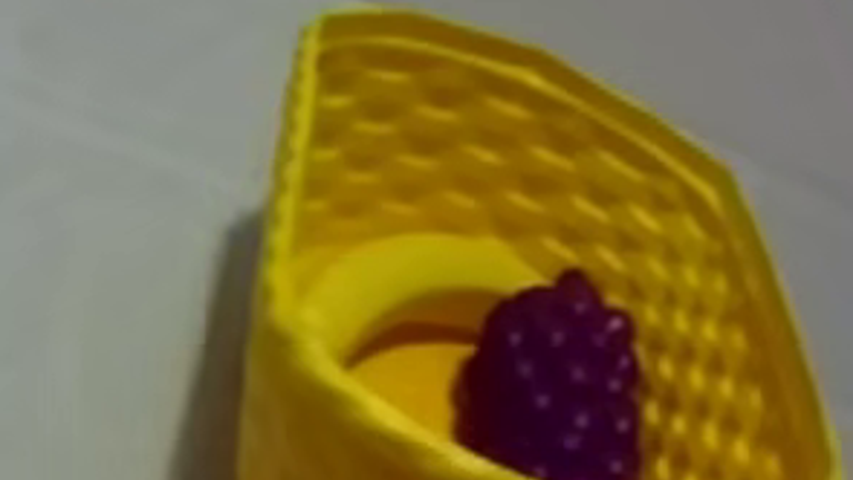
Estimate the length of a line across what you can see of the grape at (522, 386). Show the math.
True size ≈ 6.5 cm
Edge pixels: (458, 386), (640, 386)
Apparent size = 640 − 458 = 182 px
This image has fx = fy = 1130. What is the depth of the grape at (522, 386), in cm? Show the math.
Distance = focal length × true size / apparent size = 1130 × 6.5 / 182 = 40.4 cm
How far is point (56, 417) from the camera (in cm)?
35.4
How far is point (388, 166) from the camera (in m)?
0.413
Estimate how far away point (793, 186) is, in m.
0.653
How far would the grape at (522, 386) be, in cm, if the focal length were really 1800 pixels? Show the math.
Distance = focal length × true size / apparent size = 1800 × 6.5 / 182 = 64.3 cm
